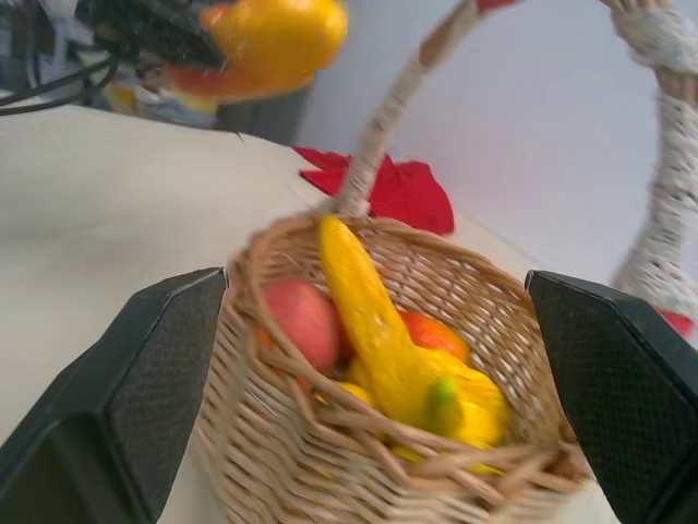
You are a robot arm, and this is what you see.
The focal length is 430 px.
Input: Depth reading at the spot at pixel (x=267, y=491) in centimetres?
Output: 16.5cm.
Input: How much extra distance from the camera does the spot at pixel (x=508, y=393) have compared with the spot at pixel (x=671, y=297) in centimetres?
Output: 12.1cm.
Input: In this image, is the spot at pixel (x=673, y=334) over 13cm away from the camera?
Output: No.
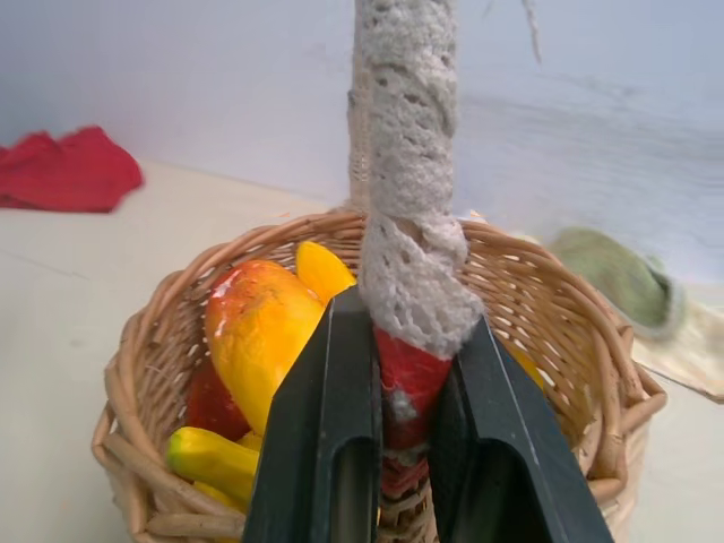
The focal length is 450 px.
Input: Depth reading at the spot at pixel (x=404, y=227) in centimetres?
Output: 6.5cm.
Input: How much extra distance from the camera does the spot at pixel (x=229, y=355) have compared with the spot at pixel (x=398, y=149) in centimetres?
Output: 11.7cm.
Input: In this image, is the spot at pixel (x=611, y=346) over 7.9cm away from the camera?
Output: Yes.
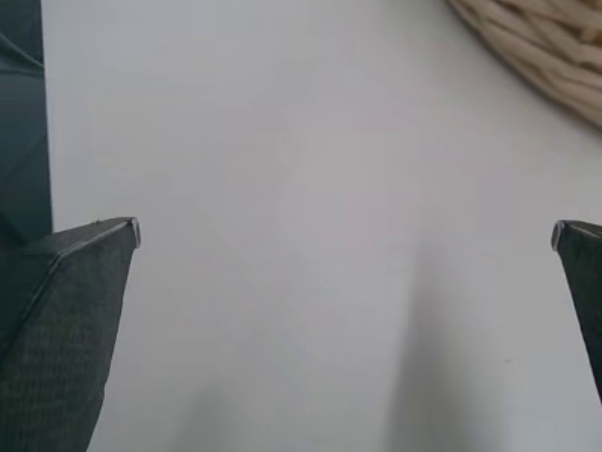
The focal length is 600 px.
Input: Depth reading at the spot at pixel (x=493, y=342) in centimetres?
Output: 13.4cm.
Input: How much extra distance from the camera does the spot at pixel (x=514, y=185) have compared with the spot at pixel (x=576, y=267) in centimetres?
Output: 6.6cm.
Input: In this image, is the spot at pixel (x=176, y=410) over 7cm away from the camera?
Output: Yes.
